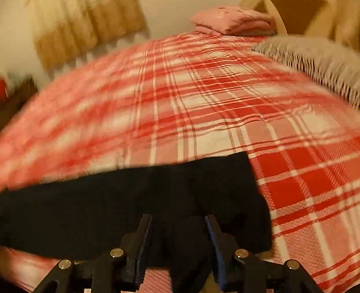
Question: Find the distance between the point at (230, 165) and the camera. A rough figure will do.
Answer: The camera is separated from the point at (230, 165) by 17 cm.

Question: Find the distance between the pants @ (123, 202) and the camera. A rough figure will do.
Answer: The camera is separated from the pants @ (123, 202) by 18 cm.

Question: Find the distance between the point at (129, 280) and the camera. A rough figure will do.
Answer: The camera is separated from the point at (129, 280) by 6 cm.

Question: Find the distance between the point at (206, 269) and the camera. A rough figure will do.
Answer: The camera is separated from the point at (206, 269) by 10 cm.

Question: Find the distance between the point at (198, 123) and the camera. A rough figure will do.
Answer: The camera is separated from the point at (198, 123) by 26 cm.

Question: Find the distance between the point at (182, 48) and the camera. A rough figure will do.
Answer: The camera is separated from the point at (182, 48) by 74 cm.

